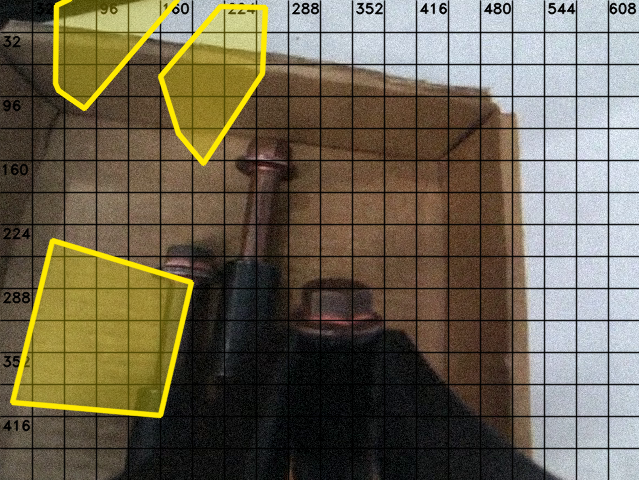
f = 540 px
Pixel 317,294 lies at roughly 11.2 centimeters from the camera.
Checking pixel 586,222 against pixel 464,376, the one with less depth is pixel 464,376.
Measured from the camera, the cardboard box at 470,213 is 16.9 centimeters away.
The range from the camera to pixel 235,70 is 15.4 centimeters.
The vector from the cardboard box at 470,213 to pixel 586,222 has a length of 5.8 centimeters.
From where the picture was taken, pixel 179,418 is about 15.1 centimeters away.
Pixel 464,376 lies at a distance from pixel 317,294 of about 7.4 centimeters.
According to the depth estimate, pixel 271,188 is 17.0 centimeters from the camera.
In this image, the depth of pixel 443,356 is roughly 17.7 centimeters.
